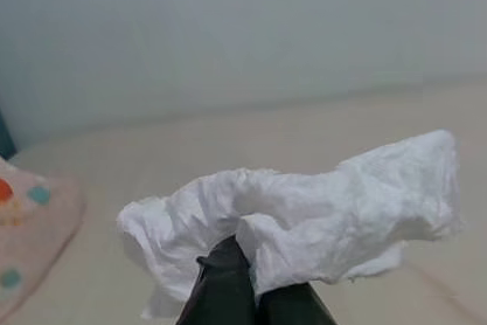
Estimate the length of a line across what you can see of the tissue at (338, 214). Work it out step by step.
True size ≈ 7.3 cm
Edges: (133, 257), (458, 190)
Size in pixels = √((458 - 133)² + (257 - 190)²) = 332 px
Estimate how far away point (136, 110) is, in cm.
93.9
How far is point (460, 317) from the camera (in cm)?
37.9
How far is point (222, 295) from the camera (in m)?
0.07
